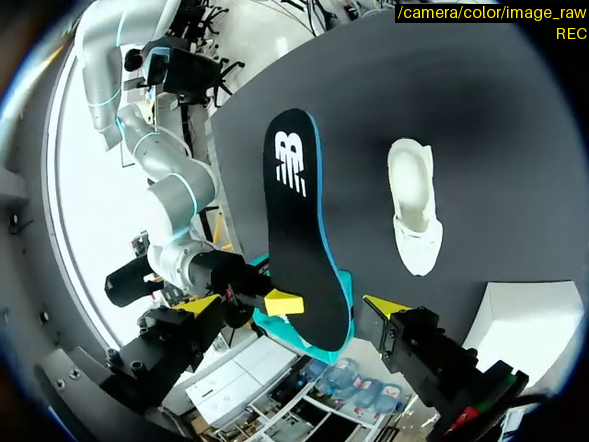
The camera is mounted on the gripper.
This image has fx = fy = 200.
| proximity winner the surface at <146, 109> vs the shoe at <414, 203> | the shoe at <414, 203> |
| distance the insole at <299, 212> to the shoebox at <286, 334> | 27.1 inches |
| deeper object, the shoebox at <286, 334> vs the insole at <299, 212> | the shoebox |
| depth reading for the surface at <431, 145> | 11.7 inches |
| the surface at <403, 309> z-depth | 2.9 inches |
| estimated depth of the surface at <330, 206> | 20.5 inches |
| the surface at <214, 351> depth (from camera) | 107.5 inches |
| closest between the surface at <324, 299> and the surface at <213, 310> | the surface at <213, 310> |
